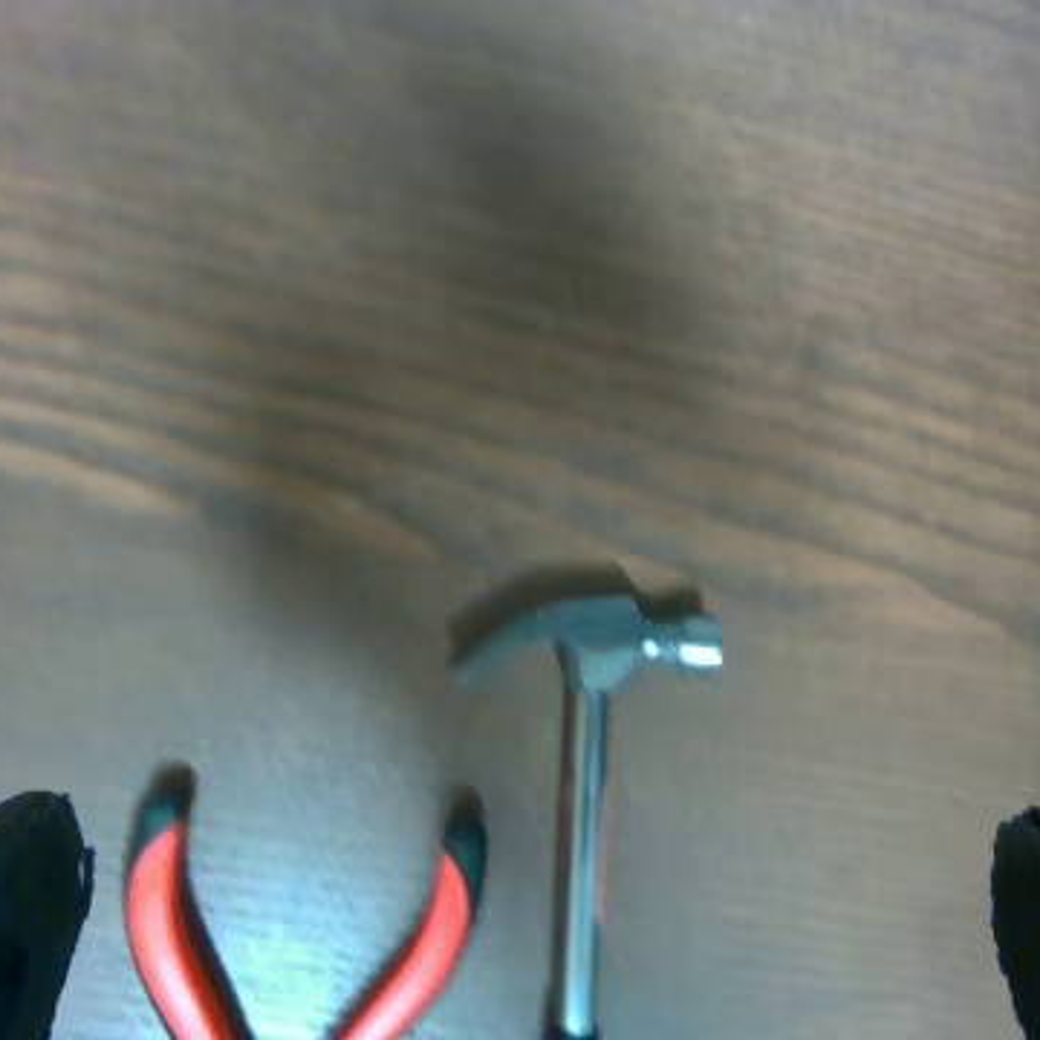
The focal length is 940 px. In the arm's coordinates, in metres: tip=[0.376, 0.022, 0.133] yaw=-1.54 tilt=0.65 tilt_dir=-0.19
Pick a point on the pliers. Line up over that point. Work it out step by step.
Pliers: at (174, 954)
Where the gripper would land: (442, 755)
Gap right in the picture ≈ -0.059 m
Gap up in the picture ≈ -0.043 m
Picture right, in the arm's axes = (cos(yaw), sin(yaw)) = (cos(-1.54), sin(-1.54)) = (0.031, -1.000)
Picture up, in the arm's axes = (-sin(yaw), cos(yaw)) = (1.000, 0.031)
Move = gap right · picture right + gap up · picture up = -0.059 · (0.031, -1.000) + (-0.043) · (1.000, 0.031) = (-0.045, 0.058) m
Target = tip + move = (0.376, 0.022) + (-0.045, 0.058) = (0.331, 0.080) m
Distance to move = √((-0.045)² + 0.058²) = 0.073 m
Lined up before the move (within 0.02 m)? 0.073 ≥ 0.02, so no
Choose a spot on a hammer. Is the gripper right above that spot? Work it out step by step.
Hammer: at (616, 631)
Where the gripper would land: (442, 755)
Gap right in the picture ≈ 0.042 m
Gap up in the picture ≈ 0.031 m
Picture right, in the arm's axes = (cos(yaw), sin(yaw)) = (cos(-1.54), sin(-1.54)) = (0.031, -1.000)
Picture up, in the arm's axes = (-sin(yaw), cos(yaw)) = (1.000, 0.031)
Move = gap right · picture right + gap up · picture up = 0.042 · (0.031, -1.000) + 0.031 · (1.000, 0.031) = (0.032, -0.041) m
Target = tip + move = (0.376, 0.022) + (0.032, -0.041) = (0.408, -0.019) m
Distance to move = √(0.032² + (-0.041)²) = 0.052 m
Lined up (within 0.02 m)? 0.052 ≥ 0.02, so no
